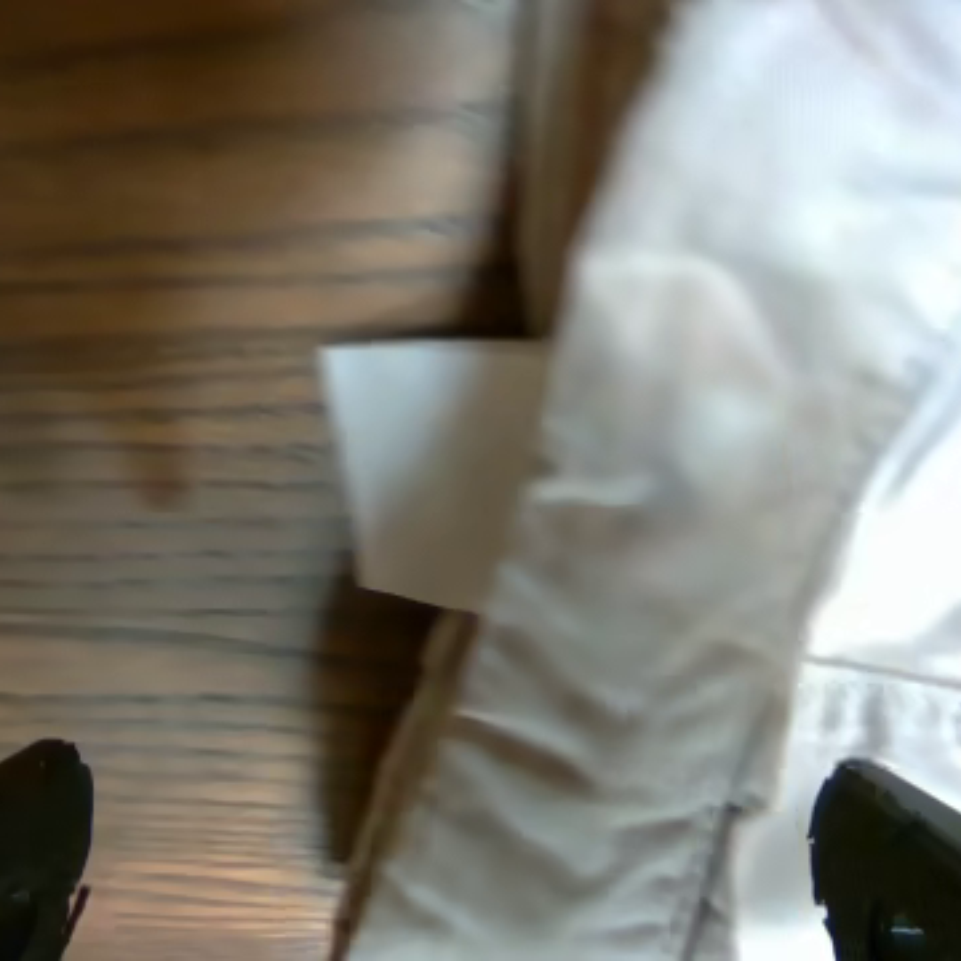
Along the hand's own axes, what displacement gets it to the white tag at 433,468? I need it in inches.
It's 0.1 inches left, 0.9 inches up and 1.4 inches forward.
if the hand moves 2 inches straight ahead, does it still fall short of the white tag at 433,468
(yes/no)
No.
